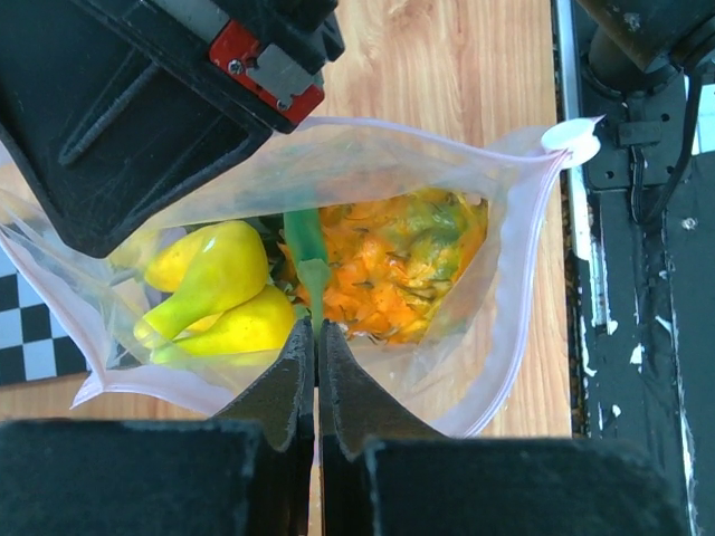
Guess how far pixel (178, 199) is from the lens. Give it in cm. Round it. About 12 centimetres.
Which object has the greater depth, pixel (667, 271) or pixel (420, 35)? The more distant is pixel (420, 35).
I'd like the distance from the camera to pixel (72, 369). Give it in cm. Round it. Estimated at 43 centimetres.
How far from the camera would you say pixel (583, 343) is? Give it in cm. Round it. Estimated at 38 centimetres.
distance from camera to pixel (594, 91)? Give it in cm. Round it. Approximately 39 centimetres.
